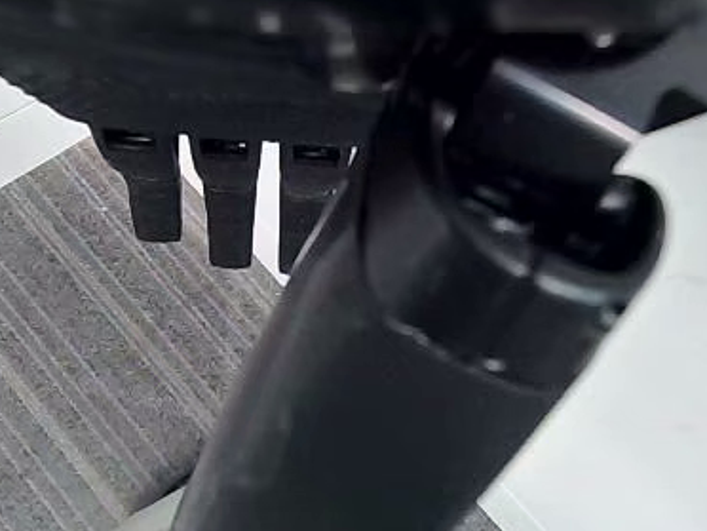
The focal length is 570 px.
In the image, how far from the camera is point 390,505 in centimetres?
6.7

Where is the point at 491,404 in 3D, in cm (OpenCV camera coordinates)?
(1.4, 1.4, 5.9)

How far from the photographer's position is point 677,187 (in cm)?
20.2

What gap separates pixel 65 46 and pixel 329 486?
0.057m

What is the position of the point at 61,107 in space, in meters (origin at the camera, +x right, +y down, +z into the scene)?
(-0.042, -0.023, 0.079)

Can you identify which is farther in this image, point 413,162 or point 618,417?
point 618,417

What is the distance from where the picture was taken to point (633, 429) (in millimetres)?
331

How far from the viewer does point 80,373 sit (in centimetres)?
60.0

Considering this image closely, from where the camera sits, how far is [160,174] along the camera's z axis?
11.9 cm

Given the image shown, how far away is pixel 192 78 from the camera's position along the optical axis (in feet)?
0.214

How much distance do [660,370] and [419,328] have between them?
0.867ft

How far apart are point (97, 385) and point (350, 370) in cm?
61.7

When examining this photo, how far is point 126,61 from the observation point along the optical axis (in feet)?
0.205

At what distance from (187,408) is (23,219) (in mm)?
298

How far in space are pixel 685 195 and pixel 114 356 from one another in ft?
1.879

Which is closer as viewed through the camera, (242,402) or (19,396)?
(242,402)

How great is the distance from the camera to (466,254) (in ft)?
0.176

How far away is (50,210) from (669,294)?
655 millimetres

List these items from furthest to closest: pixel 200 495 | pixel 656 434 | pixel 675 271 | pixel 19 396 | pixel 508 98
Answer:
pixel 19 396 → pixel 656 434 → pixel 675 271 → pixel 200 495 → pixel 508 98

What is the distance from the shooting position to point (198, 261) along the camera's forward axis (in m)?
0.685

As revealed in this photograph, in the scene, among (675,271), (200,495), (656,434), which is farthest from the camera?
(656,434)

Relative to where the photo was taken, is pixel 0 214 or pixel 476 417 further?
pixel 0 214

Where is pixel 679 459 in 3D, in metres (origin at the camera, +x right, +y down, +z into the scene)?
(0.173, 0.104, 0.319)
